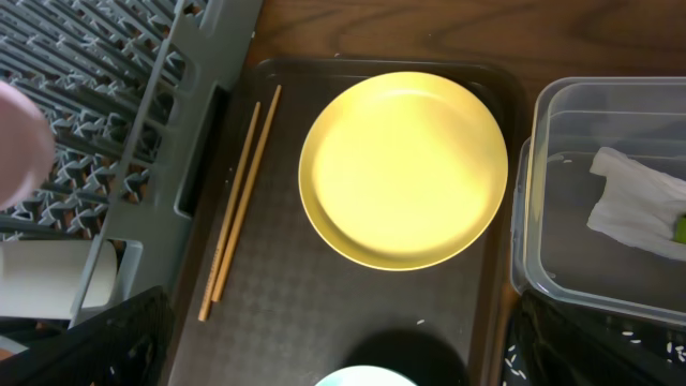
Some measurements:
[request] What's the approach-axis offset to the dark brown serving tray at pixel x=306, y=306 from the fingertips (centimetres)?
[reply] Approximately 18 centimetres.
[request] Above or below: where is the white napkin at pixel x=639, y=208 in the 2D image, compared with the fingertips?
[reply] The white napkin at pixel x=639, y=208 appears above the fingertips in the 2D image.
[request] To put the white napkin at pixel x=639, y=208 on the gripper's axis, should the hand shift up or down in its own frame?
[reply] You'd move down.
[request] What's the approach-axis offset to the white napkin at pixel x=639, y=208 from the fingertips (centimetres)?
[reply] Approximately 15 centimetres.
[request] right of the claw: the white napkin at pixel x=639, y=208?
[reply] yep
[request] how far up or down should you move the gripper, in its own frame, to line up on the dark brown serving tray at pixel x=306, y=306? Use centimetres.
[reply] Move the gripper 16 centimetres down.
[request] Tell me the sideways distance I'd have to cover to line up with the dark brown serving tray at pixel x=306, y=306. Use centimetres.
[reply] Roughly 3 centimetres left.
